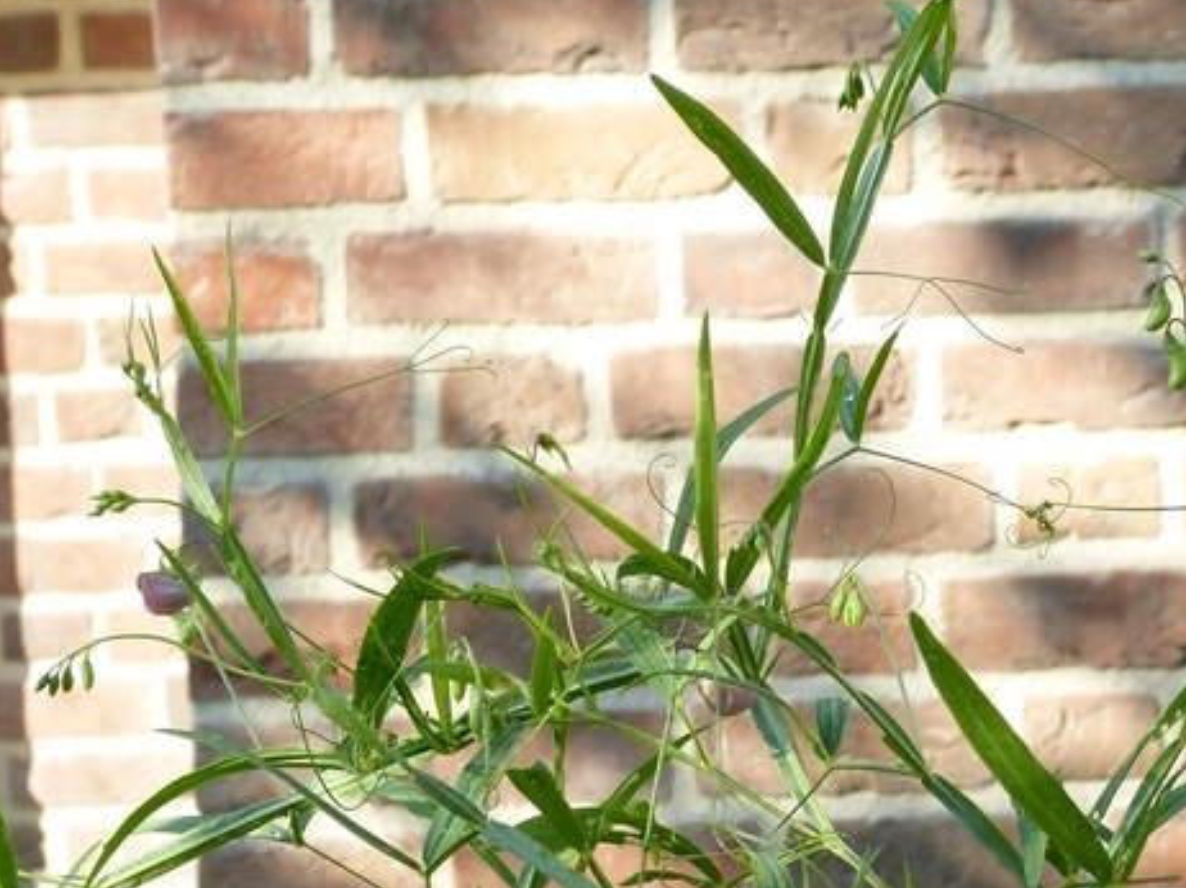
est. distance the spot at pixel (1010,606) to the red brick at (491,26) - 0.5 m.
the spot at pixel (899,527) depth estimate - 1.9 m.
estimated 3D distance, the spot at pixel (899,527) to the spot at pixel (337,627) - 0.4 m.
camera range to the red brick at (491,26) - 1.8 m.
